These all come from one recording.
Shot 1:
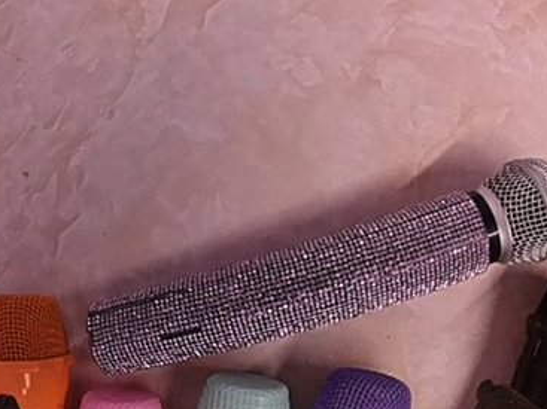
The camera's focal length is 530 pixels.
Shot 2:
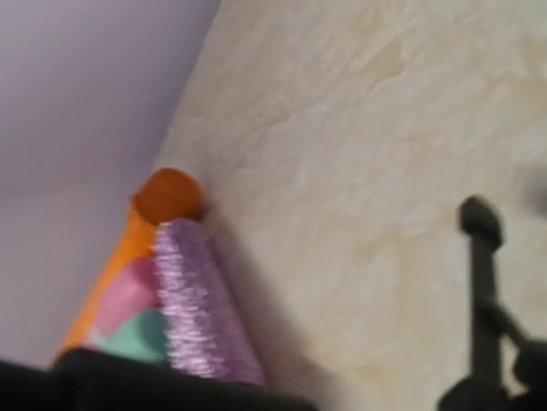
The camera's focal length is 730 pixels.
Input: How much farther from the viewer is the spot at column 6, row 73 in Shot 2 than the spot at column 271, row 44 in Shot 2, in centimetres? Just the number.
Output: 11.3
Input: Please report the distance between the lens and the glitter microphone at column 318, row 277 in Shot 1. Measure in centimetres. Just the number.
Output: 22.1
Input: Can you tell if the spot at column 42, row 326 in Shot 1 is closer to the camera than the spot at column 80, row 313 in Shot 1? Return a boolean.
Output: True
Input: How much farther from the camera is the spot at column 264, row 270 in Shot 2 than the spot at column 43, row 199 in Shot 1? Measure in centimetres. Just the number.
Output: 14.6
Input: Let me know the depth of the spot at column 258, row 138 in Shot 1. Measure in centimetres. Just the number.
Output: 27.1
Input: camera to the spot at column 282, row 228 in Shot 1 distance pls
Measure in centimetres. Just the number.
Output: 26.3
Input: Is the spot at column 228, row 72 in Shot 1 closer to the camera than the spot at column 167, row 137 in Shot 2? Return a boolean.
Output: True
